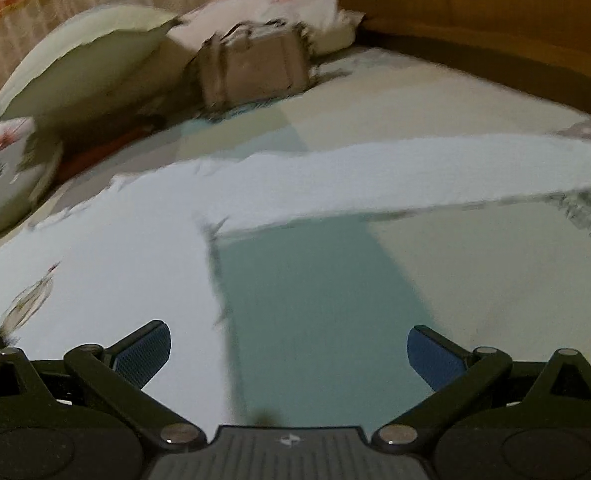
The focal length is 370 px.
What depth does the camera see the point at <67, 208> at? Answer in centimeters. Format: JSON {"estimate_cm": 47.3}
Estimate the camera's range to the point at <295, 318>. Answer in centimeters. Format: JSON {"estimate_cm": 21.8}
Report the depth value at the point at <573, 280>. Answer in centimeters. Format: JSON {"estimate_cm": 17.0}
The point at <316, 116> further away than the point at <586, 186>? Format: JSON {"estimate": true}
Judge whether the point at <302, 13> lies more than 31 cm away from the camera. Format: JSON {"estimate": true}
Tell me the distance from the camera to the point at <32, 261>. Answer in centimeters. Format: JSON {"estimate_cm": 38.6}
